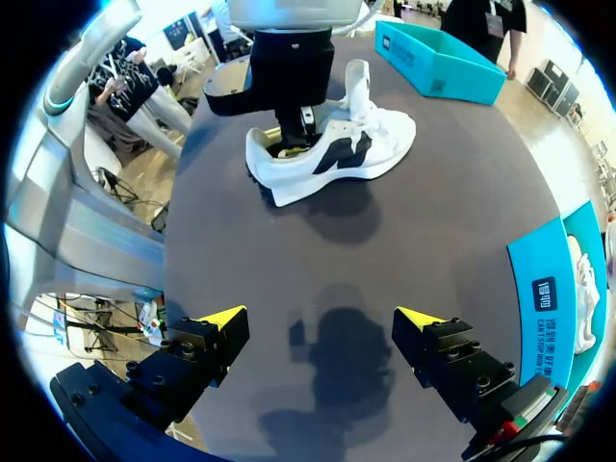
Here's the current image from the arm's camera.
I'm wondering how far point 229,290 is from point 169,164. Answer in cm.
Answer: I get 196.1cm.
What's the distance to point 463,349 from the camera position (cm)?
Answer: It's about 5.7cm away.
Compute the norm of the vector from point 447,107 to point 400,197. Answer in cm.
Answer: Around 34.1cm.
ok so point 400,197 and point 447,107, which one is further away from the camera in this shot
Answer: Point 447,107 is deeper.
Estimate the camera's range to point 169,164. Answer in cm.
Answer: Its depth is about 147.7cm.
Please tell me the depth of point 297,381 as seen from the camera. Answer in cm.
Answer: Maybe 23.3cm.
